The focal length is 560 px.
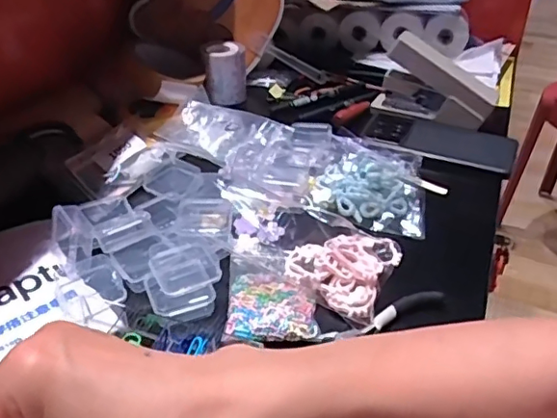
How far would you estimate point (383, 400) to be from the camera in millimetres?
266

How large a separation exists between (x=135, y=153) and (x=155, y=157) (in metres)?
0.020

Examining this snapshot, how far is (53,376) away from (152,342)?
0.523ft

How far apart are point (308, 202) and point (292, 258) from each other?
0.288ft

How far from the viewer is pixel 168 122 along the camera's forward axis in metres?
0.593

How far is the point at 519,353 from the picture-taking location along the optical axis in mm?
284

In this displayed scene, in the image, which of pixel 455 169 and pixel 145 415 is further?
pixel 455 169

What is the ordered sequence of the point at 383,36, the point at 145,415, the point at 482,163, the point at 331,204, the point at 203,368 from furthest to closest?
the point at 383,36, the point at 482,163, the point at 331,204, the point at 203,368, the point at 145,415

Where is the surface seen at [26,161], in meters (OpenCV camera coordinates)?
(-0.223, -0.042, 0.499)

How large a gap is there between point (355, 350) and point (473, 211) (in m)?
0.297

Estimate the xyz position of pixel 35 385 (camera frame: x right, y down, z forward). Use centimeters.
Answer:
(-10.1, 7.3, 23.3)

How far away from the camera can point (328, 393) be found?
10.22 inches

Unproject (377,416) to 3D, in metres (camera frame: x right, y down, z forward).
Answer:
(0.047, 0.098, 0.265)

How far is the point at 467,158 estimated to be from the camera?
561 mm

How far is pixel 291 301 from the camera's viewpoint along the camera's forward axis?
0.408 metres

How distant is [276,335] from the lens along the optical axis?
1.274 feet

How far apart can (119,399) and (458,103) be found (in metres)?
0.492

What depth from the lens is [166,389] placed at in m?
0.248

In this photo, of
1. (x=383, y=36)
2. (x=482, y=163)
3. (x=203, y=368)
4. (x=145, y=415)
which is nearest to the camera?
(x=145, y=415)

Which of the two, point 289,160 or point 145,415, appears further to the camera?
point 289,160

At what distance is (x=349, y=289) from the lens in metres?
0.421

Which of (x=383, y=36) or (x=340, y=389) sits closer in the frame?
(x=340, y=389)

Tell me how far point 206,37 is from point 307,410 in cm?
55.2
